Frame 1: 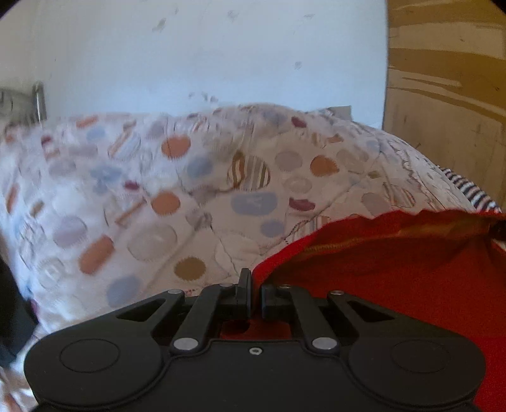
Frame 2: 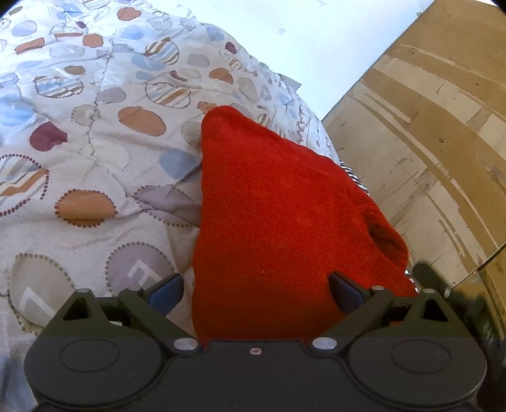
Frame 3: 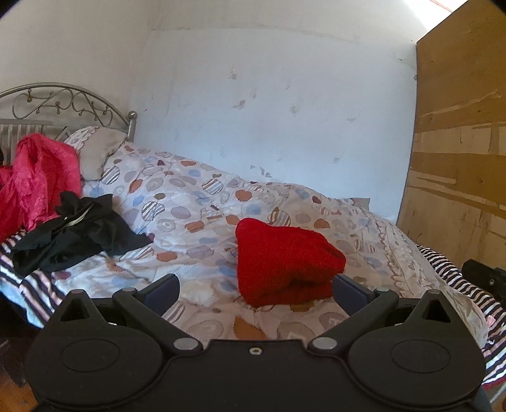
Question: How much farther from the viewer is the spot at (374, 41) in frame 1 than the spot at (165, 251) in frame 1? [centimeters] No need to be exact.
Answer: 74cm

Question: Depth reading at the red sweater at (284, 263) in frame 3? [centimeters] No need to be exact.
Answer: 39cm

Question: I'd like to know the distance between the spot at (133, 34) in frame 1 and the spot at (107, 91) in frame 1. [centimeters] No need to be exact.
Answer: 38cm

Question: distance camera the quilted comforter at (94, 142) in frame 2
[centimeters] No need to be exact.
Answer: 18cm

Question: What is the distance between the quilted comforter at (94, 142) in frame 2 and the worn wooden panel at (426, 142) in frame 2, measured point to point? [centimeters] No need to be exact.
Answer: 112cm

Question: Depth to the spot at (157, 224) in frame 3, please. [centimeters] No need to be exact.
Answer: 61cm

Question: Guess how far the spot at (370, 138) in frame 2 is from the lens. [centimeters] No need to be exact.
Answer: 110cm

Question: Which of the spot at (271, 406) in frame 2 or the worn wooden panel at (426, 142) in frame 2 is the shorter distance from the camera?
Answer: the spot at (271, 406) in frame 2

